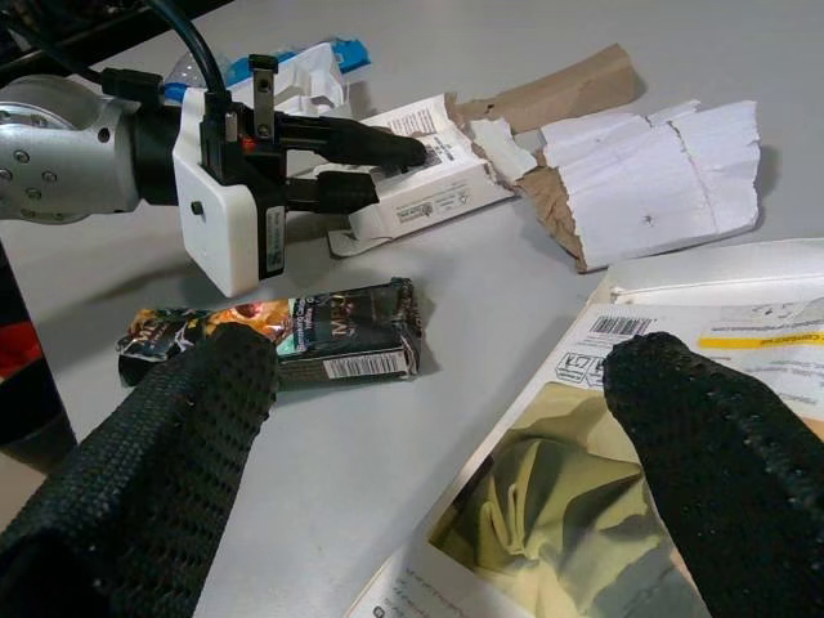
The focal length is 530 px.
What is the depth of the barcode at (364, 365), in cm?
19.9
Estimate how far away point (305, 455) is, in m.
0.190
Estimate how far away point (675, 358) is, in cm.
8.2
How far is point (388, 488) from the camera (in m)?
0.172
